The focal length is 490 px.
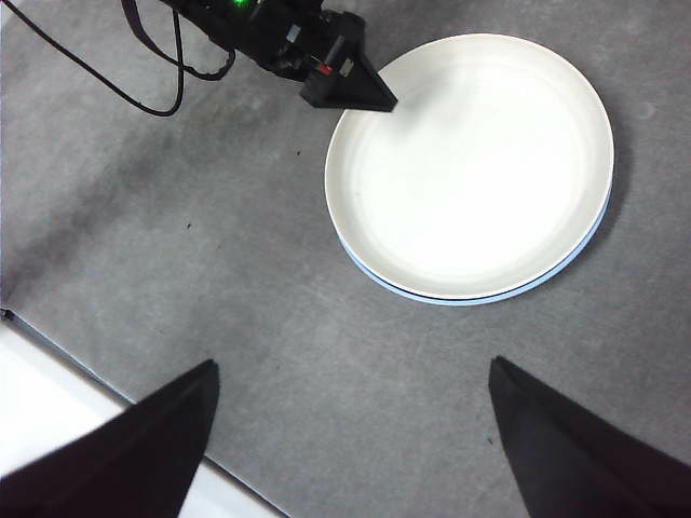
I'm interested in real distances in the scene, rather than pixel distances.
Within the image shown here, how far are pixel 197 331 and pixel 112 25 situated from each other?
0.427 m

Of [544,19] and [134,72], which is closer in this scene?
[544,19]

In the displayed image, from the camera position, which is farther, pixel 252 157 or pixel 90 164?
pixel 90 164

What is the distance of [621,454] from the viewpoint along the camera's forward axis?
77 mm

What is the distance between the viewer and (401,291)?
350 millimetres

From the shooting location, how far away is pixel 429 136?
0.396m

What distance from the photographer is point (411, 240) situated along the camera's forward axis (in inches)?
14.65

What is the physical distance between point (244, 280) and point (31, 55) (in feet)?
1.594

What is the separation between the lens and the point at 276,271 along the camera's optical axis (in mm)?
405

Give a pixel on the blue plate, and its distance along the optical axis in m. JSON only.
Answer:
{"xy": [380, 282], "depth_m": 0.357}

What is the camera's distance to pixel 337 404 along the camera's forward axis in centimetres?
35.1

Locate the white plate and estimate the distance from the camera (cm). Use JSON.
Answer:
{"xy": [471, 162], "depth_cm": 37.9}

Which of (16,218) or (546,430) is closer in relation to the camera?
(546,430)

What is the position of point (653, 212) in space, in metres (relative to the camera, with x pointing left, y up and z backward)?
(-0.201, 0.031, -0.328)

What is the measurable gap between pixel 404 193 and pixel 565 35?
0.606ft

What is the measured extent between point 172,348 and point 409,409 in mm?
208

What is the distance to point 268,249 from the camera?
0.415 m

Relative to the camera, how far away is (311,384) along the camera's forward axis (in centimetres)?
36.2

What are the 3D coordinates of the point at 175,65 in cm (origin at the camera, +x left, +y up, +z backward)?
(19.4, 20.9, -53.2)
